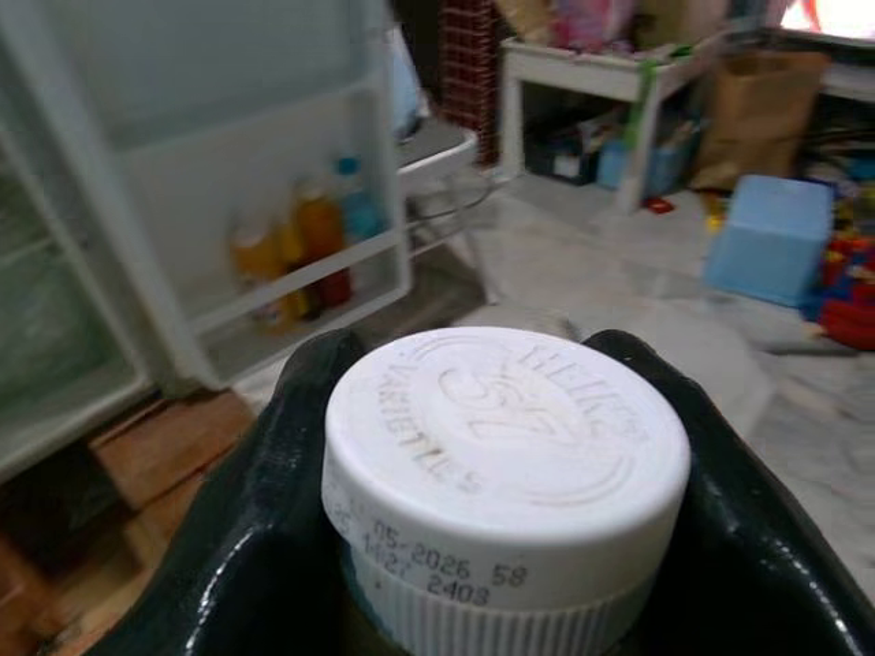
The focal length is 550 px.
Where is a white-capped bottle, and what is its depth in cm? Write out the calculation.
Pixel: (506, 473)
Edge pixels: (320, 491), (684, 491)
Size in the image = 684 - 320 = 364 px
Physical size: about 3.8 cm
Distance from the camera = focal length * physical size / size in the image = 550 * 3.8 / 364 = 5.7 cm
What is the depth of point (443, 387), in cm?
6.4
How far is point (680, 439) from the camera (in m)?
0.060
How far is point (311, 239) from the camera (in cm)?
82.5
